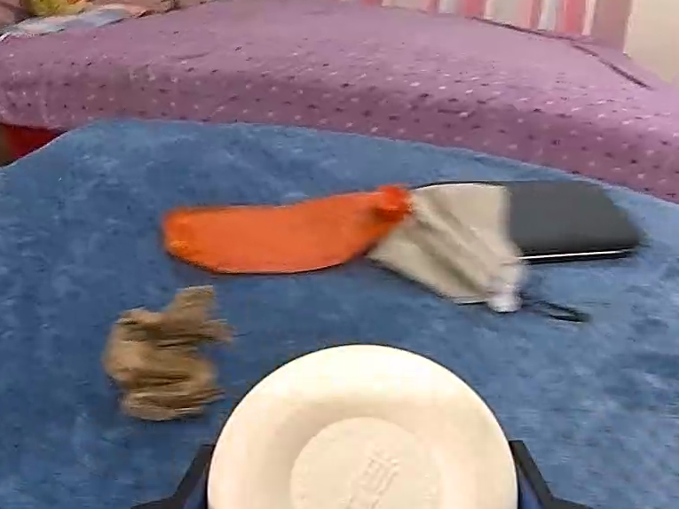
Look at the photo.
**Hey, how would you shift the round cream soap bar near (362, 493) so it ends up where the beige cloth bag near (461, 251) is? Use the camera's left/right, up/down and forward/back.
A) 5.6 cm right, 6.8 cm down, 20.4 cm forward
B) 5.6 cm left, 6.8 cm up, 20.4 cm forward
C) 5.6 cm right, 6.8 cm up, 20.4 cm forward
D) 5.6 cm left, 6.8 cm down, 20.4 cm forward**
C

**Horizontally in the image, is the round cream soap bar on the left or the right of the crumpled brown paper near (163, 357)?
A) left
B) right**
B

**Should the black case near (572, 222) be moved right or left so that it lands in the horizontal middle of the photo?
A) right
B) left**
B

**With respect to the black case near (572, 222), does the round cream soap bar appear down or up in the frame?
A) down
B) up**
A

